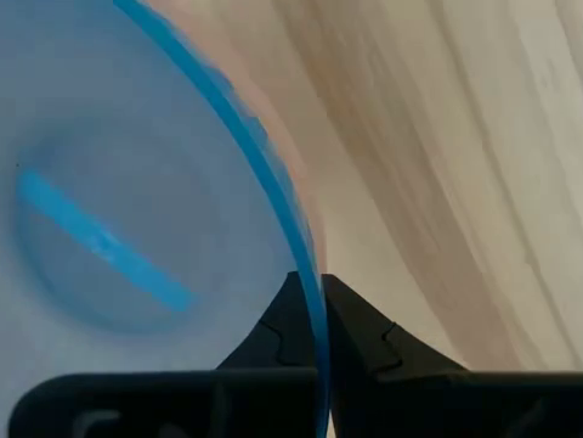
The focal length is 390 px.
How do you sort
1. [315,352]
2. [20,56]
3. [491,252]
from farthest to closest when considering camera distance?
[491,252] → [20,56] → [315,352]

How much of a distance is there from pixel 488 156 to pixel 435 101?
31 millimetres

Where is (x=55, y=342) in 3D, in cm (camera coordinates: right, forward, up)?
(-9.7, 15.9, -5.1)

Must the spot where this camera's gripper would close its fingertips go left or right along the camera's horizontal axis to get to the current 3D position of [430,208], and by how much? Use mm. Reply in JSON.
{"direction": "right", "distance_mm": 49}

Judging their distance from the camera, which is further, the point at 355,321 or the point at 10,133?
the point at 10,133

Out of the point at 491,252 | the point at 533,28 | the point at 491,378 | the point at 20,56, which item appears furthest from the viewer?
the point at 491,252

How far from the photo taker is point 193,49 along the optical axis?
5.73 inches

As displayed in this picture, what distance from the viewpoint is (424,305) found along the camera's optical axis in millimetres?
182

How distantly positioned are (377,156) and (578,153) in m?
0.078

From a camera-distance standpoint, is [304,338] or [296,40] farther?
[296,40]

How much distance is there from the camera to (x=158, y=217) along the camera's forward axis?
15.0 centimetres

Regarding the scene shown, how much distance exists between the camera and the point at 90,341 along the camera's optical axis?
164 millimetres

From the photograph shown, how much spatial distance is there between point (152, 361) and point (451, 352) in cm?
13.8

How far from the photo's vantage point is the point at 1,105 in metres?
0.128

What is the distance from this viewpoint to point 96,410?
35 millimetres

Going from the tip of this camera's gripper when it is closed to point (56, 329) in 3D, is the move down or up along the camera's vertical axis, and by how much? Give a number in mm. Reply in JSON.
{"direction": "down", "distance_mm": 26}

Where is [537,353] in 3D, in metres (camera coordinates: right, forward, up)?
(0.118, 0.189, -0.064)

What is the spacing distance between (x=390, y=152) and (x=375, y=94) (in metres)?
0.023

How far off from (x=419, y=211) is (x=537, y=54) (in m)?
0.070

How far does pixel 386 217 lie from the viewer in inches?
6.57

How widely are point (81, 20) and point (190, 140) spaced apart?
0.045 m

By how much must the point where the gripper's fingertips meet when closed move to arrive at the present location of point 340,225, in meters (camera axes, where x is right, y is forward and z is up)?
(0.012, 0.060, 0.016)

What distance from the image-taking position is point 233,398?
3.5 cm

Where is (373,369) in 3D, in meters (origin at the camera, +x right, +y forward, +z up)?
(0.013, 0.062, -0.023)

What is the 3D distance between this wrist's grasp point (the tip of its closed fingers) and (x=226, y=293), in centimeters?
5.7

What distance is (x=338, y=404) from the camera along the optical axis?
8.3cm

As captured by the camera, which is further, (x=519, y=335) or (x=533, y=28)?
(x=519, y=335)
